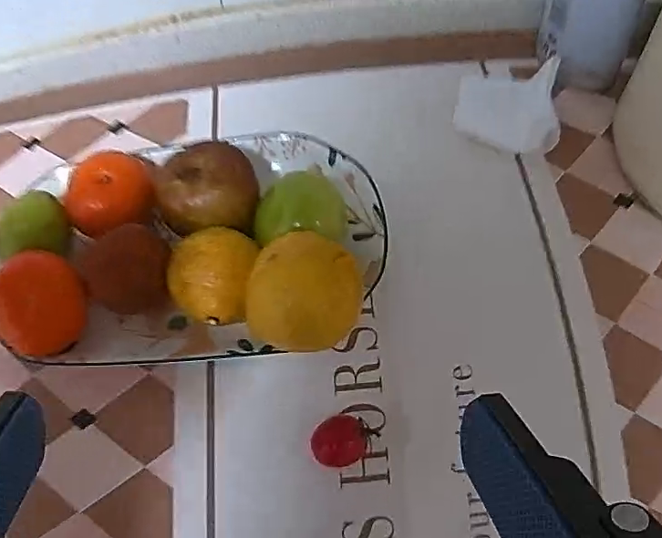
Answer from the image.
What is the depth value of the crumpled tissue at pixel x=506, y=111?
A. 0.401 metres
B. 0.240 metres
A.
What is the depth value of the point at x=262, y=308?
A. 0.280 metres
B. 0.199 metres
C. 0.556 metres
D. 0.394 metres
A.
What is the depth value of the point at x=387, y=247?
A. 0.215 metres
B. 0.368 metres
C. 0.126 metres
B.
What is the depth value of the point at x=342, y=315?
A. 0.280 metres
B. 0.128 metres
A.
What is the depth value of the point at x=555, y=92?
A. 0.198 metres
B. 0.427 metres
B.
